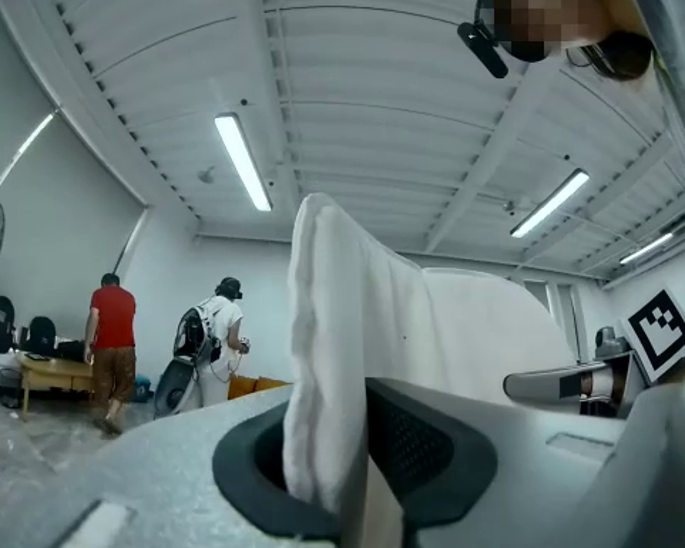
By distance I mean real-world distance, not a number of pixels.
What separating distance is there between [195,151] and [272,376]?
297.2cm

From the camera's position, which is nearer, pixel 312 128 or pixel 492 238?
pixel 312 128

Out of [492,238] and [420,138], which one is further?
[492,238]

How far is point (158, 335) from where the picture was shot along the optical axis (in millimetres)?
2650

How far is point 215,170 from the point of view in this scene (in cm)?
225.4

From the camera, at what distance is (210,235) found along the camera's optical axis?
333.8 centimetres

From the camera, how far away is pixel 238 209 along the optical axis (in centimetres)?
300.4

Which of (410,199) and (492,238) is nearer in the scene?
(410,199)

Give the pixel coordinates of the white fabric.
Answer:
(333,342)

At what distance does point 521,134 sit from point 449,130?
69.8 centimetres

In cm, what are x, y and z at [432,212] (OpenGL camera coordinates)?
(117.7, 81.0, -264.4)

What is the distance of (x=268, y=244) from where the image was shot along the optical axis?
11.205 feet

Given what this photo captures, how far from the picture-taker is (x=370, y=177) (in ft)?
7.306

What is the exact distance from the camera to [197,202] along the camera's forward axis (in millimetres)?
2876

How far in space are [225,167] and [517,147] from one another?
310.8 cm

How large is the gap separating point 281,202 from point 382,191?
1.347 m

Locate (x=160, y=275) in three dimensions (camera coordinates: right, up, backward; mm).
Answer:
(-2735, -18, -2681)

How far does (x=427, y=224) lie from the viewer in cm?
286.9
